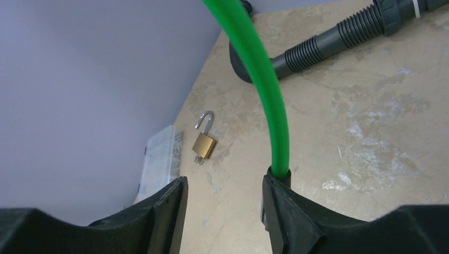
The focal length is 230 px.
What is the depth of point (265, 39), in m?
0.571
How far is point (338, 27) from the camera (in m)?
0.368
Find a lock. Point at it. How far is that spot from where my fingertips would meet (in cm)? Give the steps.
Where the fingertips would meet: at (225, 186), depth ≈ 14.6 cm
Lock: at (205, 143), depth ≈ 56.2 cm
Forward = object depth - fingertip depth = 56.2 - 14.6 = 41.6 cm
Right of the fingertips ≈ -5.5 cm
Down from the fingertips ≈ -0.3 cm
Straight-line distance = sqrt(forward^2 + right^2 + down^2) = sqrt(41.6^2 + (-5.5)^2 + (-0.3)^2) = 42.0 cm
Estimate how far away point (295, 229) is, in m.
0.080
